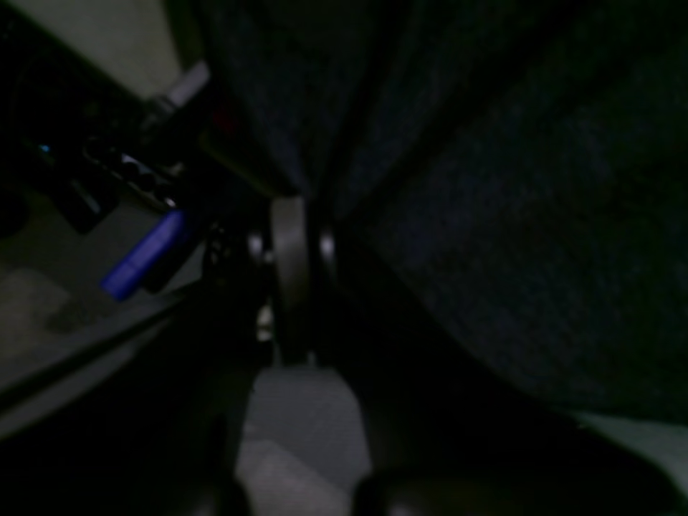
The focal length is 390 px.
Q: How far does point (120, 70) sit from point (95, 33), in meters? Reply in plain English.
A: The real-world distance between point (95, 33) and point (120, 70) is approximately 0.013m.
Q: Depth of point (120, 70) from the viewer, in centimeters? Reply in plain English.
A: The estimated depth of point (120, 70) from the camera is 10.8cm.
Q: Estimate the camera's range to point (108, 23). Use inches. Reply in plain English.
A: The estimated depth of point (108, 23) from the camera is 4.2in.
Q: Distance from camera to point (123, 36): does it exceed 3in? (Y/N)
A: Y
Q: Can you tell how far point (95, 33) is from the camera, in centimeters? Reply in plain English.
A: Point (95, 33) sits 10.7cm from the camera.
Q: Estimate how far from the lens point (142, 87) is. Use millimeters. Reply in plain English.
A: The depth of point (142, 87) is 108mm.
